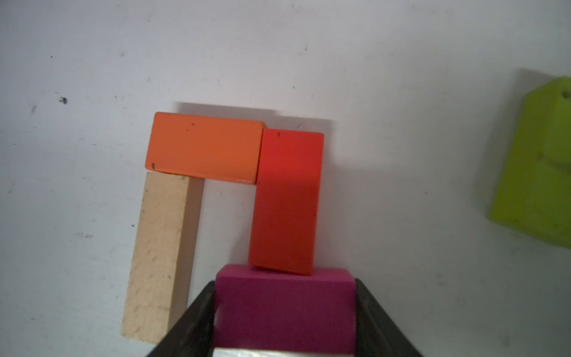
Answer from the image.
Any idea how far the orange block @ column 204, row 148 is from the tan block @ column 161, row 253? 53 millimetres
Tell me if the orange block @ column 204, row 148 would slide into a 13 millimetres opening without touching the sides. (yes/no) No
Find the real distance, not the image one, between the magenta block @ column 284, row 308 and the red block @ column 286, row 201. 41 millimetres
